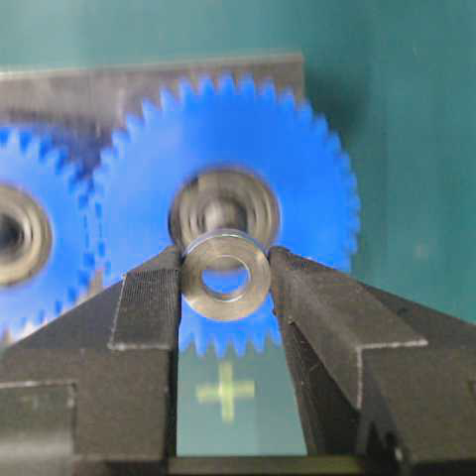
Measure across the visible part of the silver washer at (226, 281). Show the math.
Real size ≈ 2.4 cm
Opposite edges: (226, 229), (226, 320)
Apparent size = 320 − 229 = 91 px
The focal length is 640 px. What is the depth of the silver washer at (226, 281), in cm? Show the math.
Distance = focal length × real size ÷ apparent size = 640 × 2.4 ÷ 91 = 16.9 cm
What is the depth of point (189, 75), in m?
0.23
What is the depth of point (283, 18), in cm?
25.0
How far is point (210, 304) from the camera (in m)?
0.17
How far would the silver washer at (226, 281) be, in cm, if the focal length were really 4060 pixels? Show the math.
Distance = focal length × real size ÷ apparent size = 4060 × 2.4 ÷ 91 = 107.1 cm
